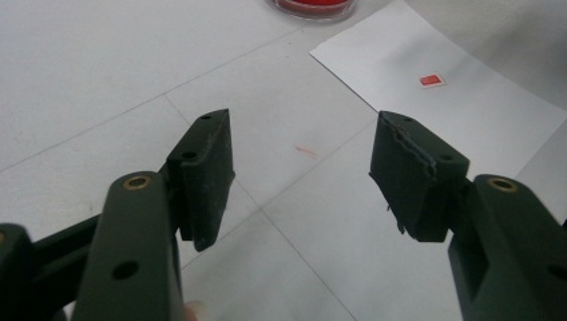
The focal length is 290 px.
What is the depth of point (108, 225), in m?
0.06
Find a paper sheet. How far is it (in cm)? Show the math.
Position in the image: (495, 121)
Opposite edges: (349, 29), (533, 155)
Size in pixels = √((533 − 349)² + (155 − 29)²) = 223 px
True size ≈ 14.8 cm
Distance = focal length × true size / size in pixels = 290 × 14.8 / 223 = 19.2 cm
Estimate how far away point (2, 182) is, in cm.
13.6
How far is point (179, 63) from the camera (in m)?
0.19
